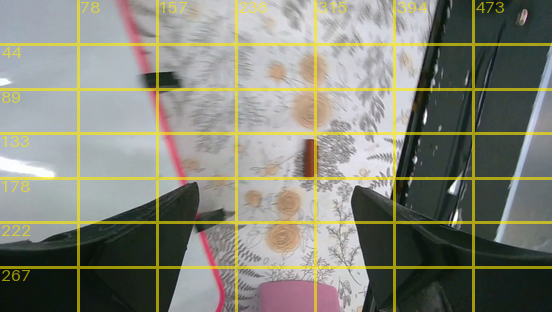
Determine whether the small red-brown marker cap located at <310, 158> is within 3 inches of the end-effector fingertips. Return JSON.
{"answer": false}

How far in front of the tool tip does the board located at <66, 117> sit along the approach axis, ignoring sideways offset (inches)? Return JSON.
{"answer_in": 3}

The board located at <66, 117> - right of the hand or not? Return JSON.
{"answer": false}

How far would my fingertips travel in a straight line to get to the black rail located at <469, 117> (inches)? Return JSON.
{"answer_in": 11}

